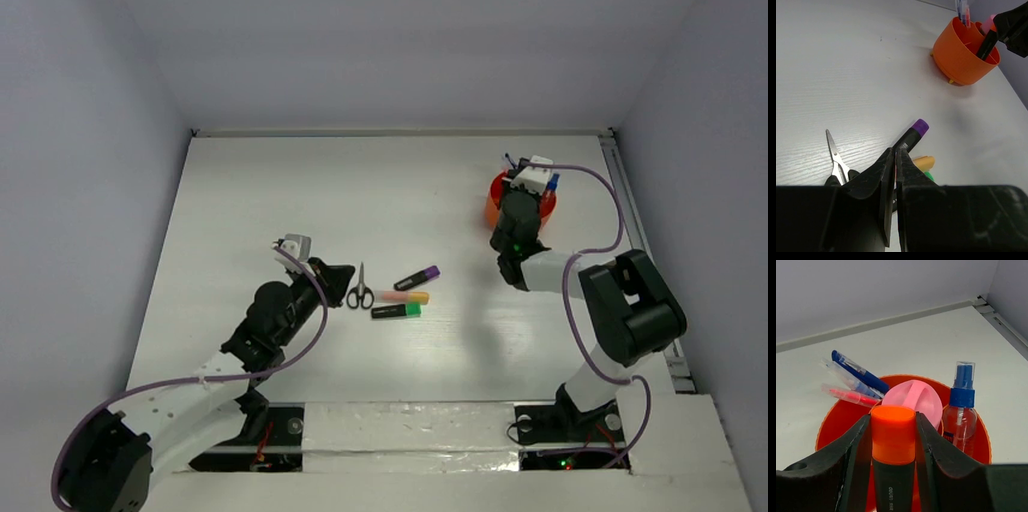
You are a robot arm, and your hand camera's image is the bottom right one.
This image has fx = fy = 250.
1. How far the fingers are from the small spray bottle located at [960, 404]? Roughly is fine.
9 centimetres
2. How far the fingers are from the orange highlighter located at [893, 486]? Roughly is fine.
4 centimetres
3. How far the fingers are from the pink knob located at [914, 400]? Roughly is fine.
2 centimetres
